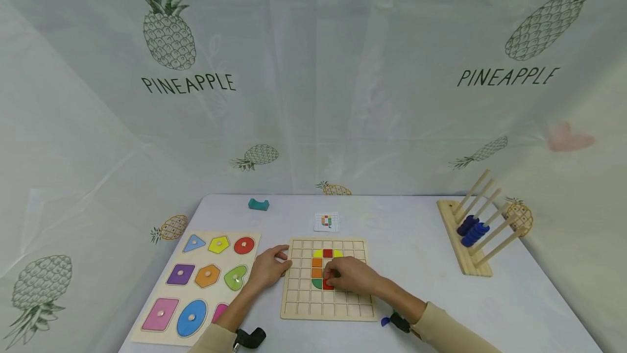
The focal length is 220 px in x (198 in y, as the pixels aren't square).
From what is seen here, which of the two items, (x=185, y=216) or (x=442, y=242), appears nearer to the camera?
(x=442, y=242)

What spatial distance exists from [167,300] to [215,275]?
0.378ft

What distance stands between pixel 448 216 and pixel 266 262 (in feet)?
1.840

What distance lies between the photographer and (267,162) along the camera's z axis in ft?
2.117

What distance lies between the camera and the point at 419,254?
1.998 feet

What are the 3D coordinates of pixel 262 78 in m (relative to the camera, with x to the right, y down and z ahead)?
(-0.098, -0.211, 0.435)

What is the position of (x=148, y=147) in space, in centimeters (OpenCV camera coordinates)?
(-40.5, -8.0, 55.0)

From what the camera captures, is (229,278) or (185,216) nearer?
(229,278)

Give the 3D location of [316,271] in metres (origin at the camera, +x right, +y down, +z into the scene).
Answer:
(0.008, 0.275, 0.582)

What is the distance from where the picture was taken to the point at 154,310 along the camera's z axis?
1.720 ft

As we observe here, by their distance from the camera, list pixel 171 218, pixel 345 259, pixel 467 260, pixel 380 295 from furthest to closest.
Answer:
pixel 171 218
pixel 467 260
pixel 345 259
pixel 380 295

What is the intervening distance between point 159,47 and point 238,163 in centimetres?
33.4

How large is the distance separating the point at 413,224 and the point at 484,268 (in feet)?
0.643

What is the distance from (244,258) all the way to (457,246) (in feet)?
1.933

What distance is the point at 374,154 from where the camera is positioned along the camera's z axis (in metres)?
0.604

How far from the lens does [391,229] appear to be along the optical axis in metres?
0.672

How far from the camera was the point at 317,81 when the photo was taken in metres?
0.432

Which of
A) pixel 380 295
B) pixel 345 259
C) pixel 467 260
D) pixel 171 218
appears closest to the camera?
pixel 380 295

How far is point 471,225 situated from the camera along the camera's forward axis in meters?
0.605

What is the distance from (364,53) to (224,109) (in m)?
0.315

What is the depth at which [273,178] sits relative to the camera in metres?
0.702

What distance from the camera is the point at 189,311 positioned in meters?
0.518

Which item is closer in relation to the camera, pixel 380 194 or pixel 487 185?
pixel 487 185
